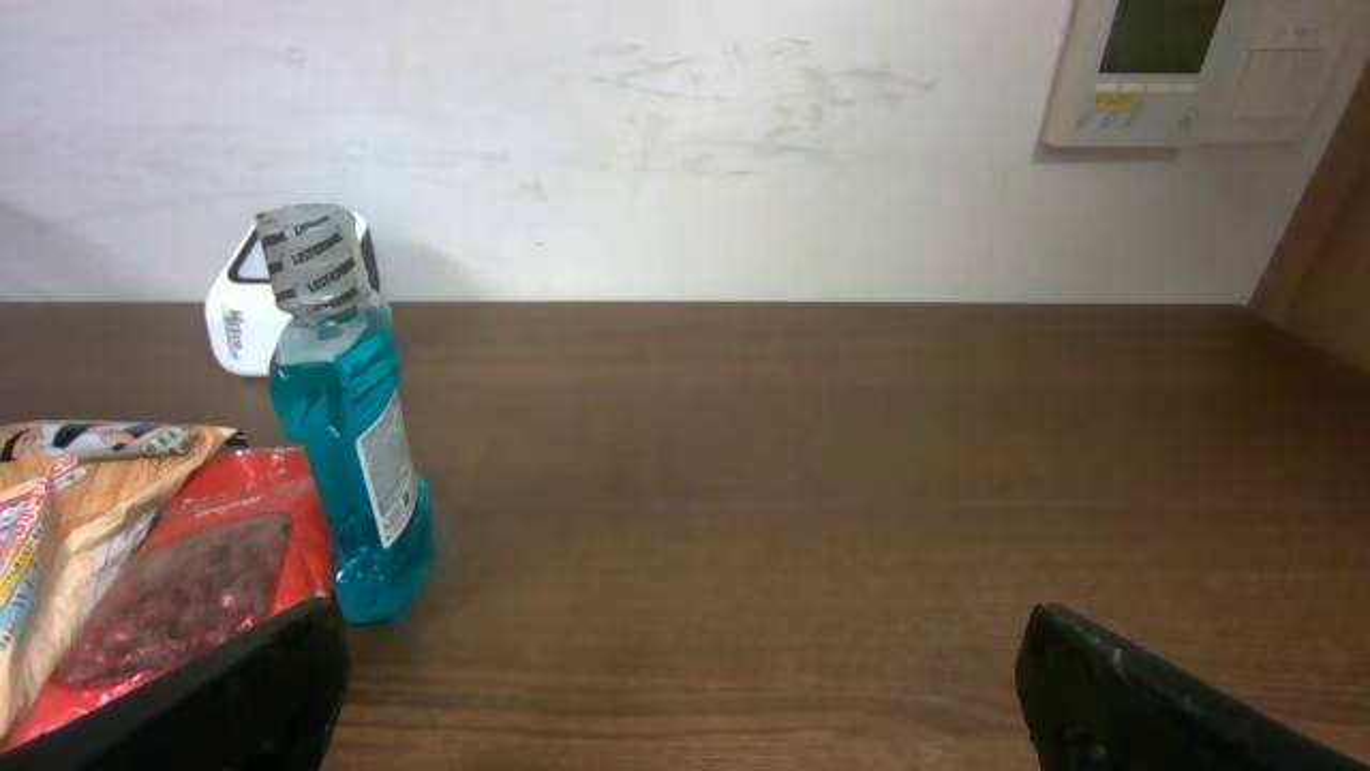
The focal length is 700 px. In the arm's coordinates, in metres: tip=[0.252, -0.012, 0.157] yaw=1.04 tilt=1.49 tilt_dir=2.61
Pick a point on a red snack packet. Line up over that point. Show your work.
Red snack packet: pixel (230, 560)
Spot straight below the gripper: below the picture
Offset right in the picture ≈ -0.188 m
Offset up in the picture ≈ 0.148 m
Picture right, in the arm's axes = (cos(yaw), sin(yaw)) = (cos(1.04), sin(1.04)) = (0.506, 0.862)
Picture up, in the arm's axes = (-sin(yaw), cos(yaw)) = (-0.862, 0.506)
Move = offset right · picture right + offset up · picture up = -0.188 · (0.506, 0.862) + 0.148 · (-0.862, 0.506) = (-0.223, -0.087) m
New position = tip + move = (0.252, -0.012) + (-0.223, -0.087) = (0.029, -0.099) m
Distance to move = √((-0.223)² + (-0.087)²) = 0.239 m
Lined up before the move (within 0.02 m)? 0.239 ≥ 0.02, so no
